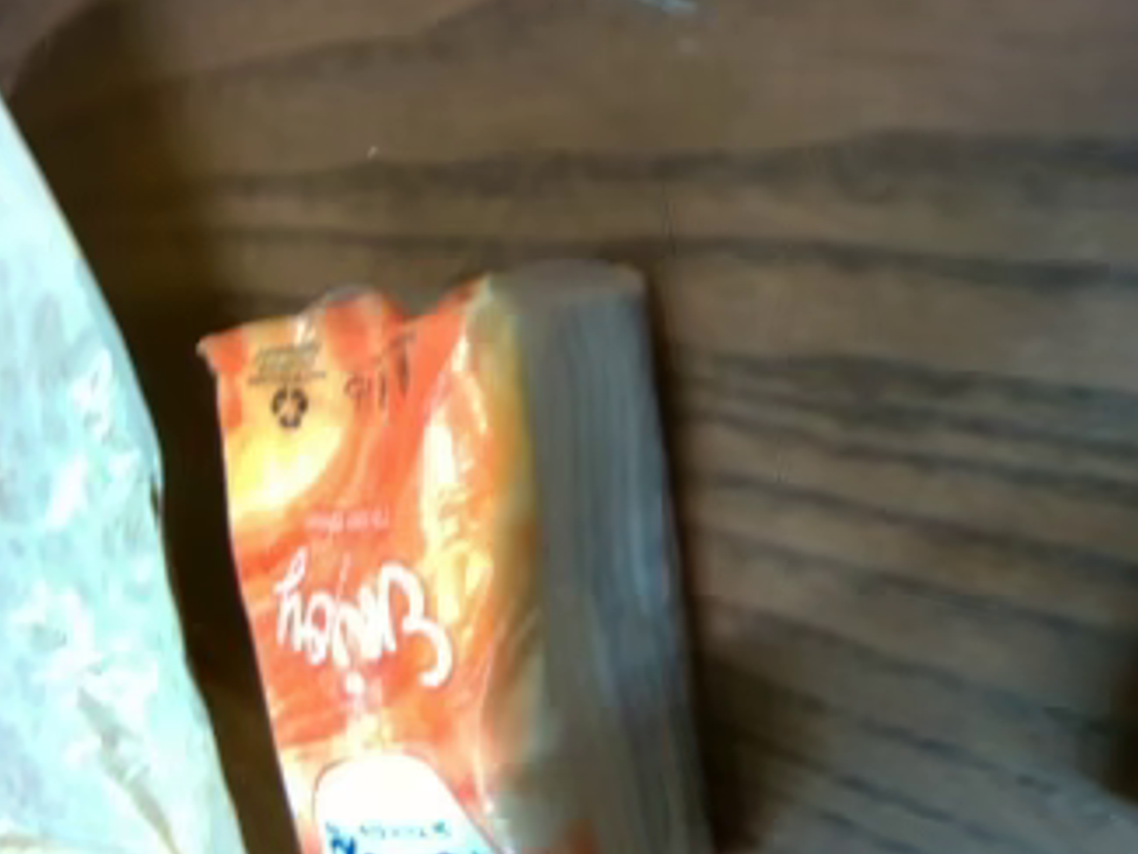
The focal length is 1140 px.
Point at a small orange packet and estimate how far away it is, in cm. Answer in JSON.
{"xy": [446, 477], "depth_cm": 10.9}
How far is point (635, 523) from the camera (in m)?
0.120
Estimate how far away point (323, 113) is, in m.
0.152
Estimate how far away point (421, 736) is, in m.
0.117
